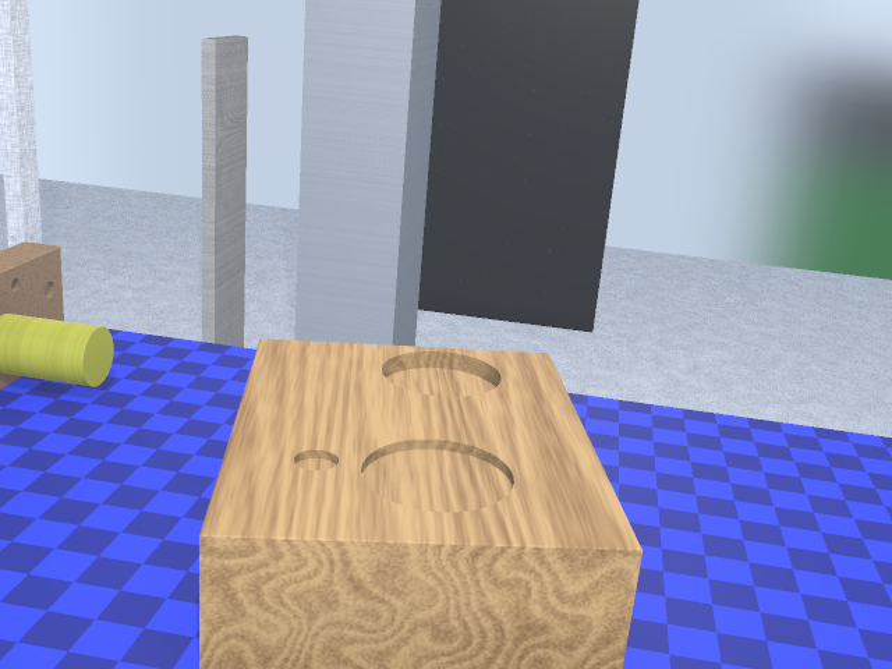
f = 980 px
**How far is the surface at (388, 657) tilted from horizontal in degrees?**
About 90°.

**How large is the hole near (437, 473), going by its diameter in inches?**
About 2.1 inches.

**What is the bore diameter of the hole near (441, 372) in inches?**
About 2.0 inches.

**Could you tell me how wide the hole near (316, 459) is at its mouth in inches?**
About 0.6 inches.

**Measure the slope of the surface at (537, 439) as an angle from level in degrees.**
About 0°.

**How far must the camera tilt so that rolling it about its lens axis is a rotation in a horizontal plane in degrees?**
About 71°.

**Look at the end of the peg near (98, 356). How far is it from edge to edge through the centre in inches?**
About 1.2 inches.

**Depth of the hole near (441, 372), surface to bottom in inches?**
About 0.3 inches.

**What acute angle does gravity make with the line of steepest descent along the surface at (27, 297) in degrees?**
About 0°.

